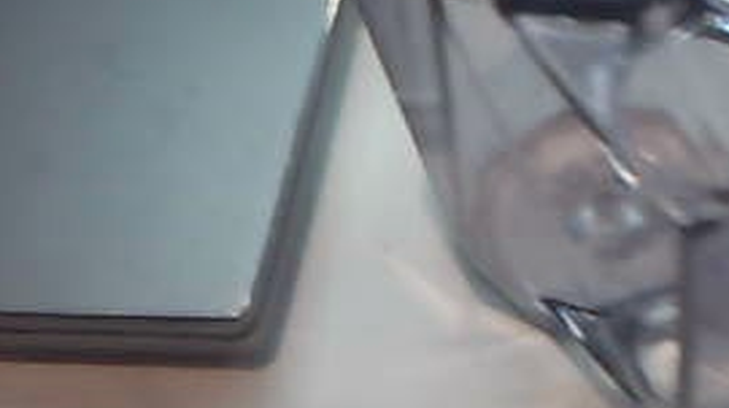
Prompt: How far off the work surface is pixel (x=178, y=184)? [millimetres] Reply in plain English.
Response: It's 20 millimetres up.

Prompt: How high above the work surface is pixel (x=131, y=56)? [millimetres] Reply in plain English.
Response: It's 20 millimetres up.

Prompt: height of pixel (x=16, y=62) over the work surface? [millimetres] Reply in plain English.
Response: Its height is 20 millimetres.

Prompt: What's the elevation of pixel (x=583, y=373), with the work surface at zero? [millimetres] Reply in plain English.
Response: It's 0 millimetres up.

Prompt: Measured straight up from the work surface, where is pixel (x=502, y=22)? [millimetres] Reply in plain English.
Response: Its height is 99 millimetres.

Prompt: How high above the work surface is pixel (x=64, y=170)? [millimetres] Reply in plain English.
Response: It's 20 millimetres up.

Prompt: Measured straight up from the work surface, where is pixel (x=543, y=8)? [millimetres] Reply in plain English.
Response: It's 102 millimetres up.

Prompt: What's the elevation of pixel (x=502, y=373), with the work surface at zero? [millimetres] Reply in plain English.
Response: Its height is 0 millimetres.

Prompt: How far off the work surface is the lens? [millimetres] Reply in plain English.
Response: The camera is at 215 millimetres.

